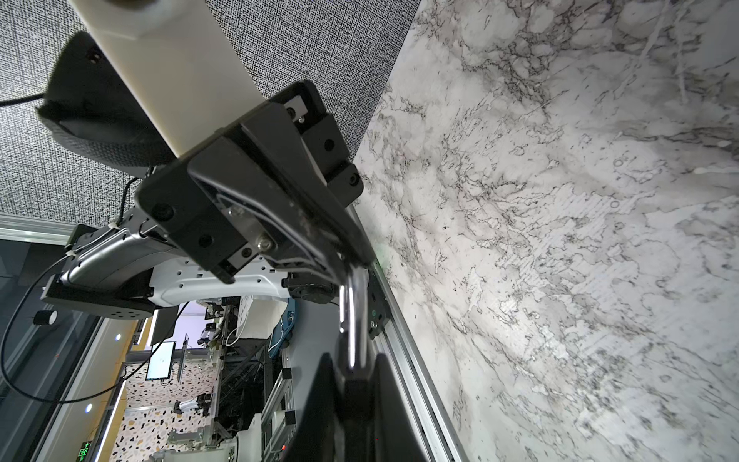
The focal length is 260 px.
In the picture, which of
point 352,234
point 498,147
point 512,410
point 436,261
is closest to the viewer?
point 352,234

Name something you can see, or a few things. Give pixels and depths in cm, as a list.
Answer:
- light padlock [351,340]: 7.3 cm

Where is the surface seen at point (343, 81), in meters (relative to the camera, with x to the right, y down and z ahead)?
(-0.035, -0.303, 0.594)

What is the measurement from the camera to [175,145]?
11.7cm

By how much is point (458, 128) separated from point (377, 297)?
275 mm

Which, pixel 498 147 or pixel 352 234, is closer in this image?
pixel 352 234

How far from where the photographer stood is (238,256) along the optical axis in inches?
5.78

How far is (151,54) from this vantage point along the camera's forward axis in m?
0.10

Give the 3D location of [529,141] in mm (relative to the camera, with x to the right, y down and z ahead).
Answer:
(176, -77, 264)

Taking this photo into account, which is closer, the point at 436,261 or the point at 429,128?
the point at 436,261

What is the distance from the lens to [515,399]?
236mm

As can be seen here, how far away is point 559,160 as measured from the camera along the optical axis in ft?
0.78

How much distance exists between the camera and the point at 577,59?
238 millimetres

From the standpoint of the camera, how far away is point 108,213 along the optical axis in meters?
0.60

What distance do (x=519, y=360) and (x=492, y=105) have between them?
0.26 metres

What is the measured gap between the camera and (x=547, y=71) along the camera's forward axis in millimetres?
260

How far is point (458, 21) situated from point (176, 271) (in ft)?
1.78

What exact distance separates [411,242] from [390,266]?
0.197 ft
